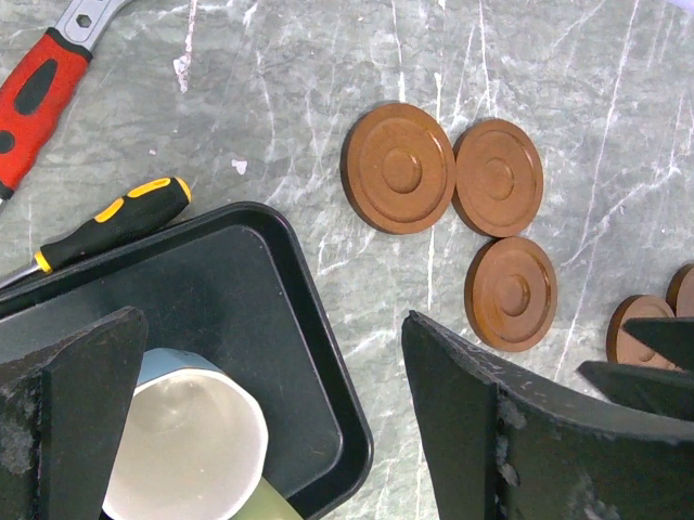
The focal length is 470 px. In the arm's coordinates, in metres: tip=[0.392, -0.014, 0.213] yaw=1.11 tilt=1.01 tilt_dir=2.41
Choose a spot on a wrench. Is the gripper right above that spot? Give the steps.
Wrench: pixel (18, 121)
Going straight down, the gripper lands at: (174, 303)
Error right in the image ≈ -0.101 m
Error up in the image ≈ 0.111 m
Image right, in the arm's axes = (cos(yaw), sin(yaw)) = (cos(1.11), sin(1.11)) = (0.445, 0.896)
Image up, in the arm's axes = (-sin(yaw), cos(yaw)) = (-0.896, 0.445)
Move = error right × image right + error up × image up = -0.101 × (0.445, 0.896) + 0.111 × (-0.896, 0.445) = (-0.144, -0.041) m
Goal = tip + move = (0.392, -0.014) + (-0.144, -0.041) = (0.248, -0.055) m
Distance to move = √((-0.144)² + (-0.041)²) = 0.150 m
Lined up (within 0.02 m)? 0.150 ≥ 0.02, so no
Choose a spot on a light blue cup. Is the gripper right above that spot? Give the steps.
Light blue cup: pixel (191, 455)
Going straight down, the gripper lands at: (174, 303)
Error right in the image ≈ 0.002 m
Error up in the image ≈ -0.087 m
Image right, in the arm's axes = (cos(yaw), sin(yaw)) = (cos(1.11), sin(1.11)) = (0.445, 0.896)
Image up, in the arm's axes = (-sin(yaw), cos(yaw)) = (-0.896, 0.445)
Move = error right × image right + error up × image up = 0.002 × (0.445, 0.896) + (-0.087) × (-0.896, 0.445) = (0.079, -0.037) m
Goal = tip + move = (0.392, -0.014) + (0.079, -0.037) = (0.471, -0.051) m
Distance to move = √(0.079² + (-0.037)²) = 0.087 m
Lined up (within 0.02 m)? 0.087 ≥ 0.02, so no
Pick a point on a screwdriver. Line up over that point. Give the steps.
Screwdriver: pixel (146, 208)
Going straight down, the gripper lands at: (174, 303)
Error right in the image ≈ -0.024 m
Error up in the image ≈ 0.062 m
Image right, in the arm's axes = (cos(yaw), sin(yaw)) = (cos(1.11), sin(1.11)) = (0.445, 0.896)
Image up, in the arm's axes = (-sin(yaw), cos(yaw)) = (-0.896, 0.445)
Move = error right × image right + error up × image up = -0.024 × (0.445, 0.896) + 0.062 × (-0.896, 0.445) = (-0.066, 0.006) m
Goal = tip + move = (0.392, -0.014) + (-0.066, 0.006) = (0.326, -0.008) m
Distance to move = √((-0.066)² + 0.006²) = 0.066 m
Lined up already (within 0.02 m)? 0.066 ≥ 0.02, so no
